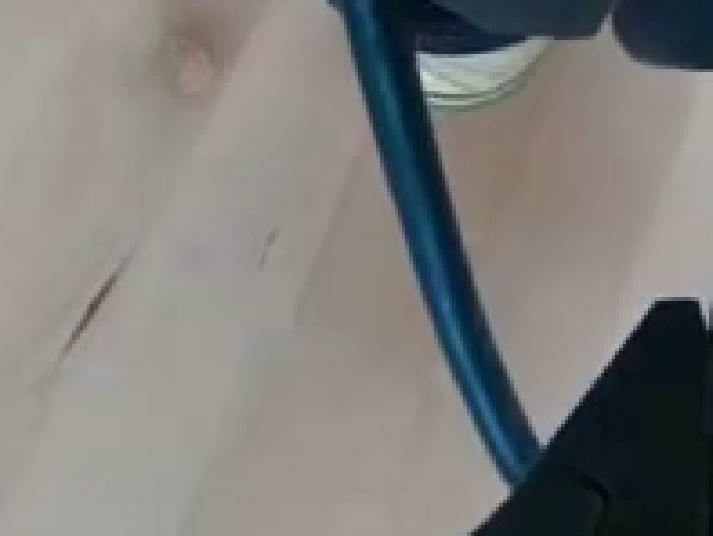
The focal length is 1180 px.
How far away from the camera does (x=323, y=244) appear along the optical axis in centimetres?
36.9

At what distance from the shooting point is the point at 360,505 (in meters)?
0.349

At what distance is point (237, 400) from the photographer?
0.356 meters

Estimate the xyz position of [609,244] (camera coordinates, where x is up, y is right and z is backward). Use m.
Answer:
(0.007, 0.082, -0.371)

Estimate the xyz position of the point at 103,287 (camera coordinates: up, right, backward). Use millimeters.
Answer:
(-5, -71, -364)

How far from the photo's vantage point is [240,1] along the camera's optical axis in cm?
38.9

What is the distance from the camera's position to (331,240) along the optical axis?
1.212ft

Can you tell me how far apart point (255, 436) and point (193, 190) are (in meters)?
0.077

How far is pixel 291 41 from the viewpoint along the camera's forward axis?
0.386m

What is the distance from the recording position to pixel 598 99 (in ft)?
1.258

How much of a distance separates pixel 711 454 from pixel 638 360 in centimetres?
1.3

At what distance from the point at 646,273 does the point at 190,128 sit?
5.91 inches

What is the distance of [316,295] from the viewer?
365 millimetres

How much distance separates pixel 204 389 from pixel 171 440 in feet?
0.054

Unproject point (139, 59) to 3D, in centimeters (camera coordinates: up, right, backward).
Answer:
(6.6, -6.6, -38.3)

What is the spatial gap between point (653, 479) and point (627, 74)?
1.100ft

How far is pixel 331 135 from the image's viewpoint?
378 millimetres
